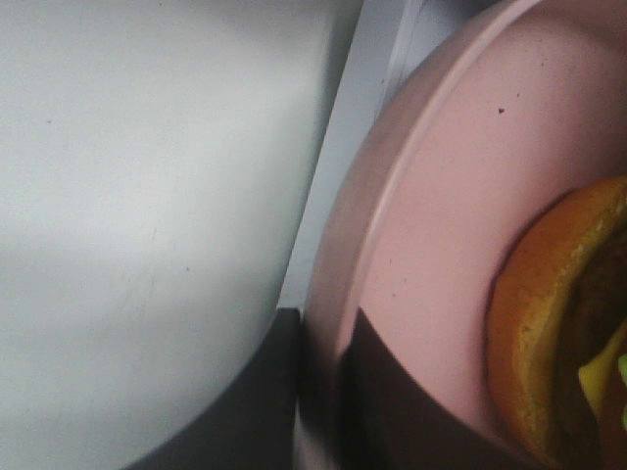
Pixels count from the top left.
[INFO] pixel [488, 412] depth: 16.7 cm
[INFO] the pink plate at [431, 196] depth: 14.5 cm
[INFO] pixel [459, 121] depth: 14.4 cm
